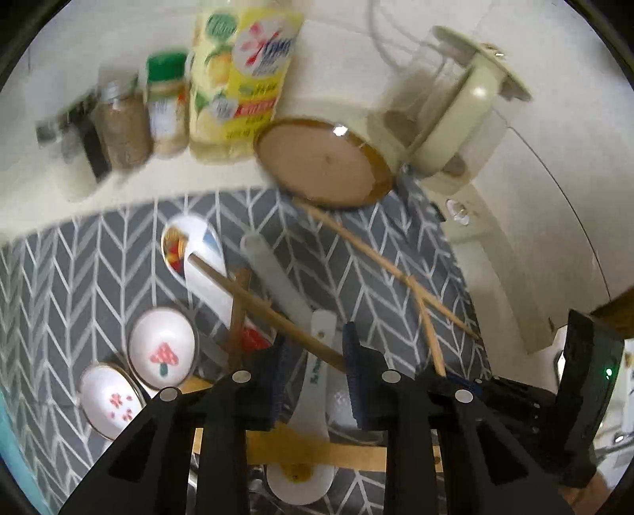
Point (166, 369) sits twelve centimetres from the camera.
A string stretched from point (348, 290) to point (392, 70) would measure thirty-one centimetres.
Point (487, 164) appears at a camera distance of twenty-six centimetres.
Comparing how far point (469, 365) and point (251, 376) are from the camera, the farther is point (469, 365).
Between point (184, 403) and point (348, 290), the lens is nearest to point (184, 403).
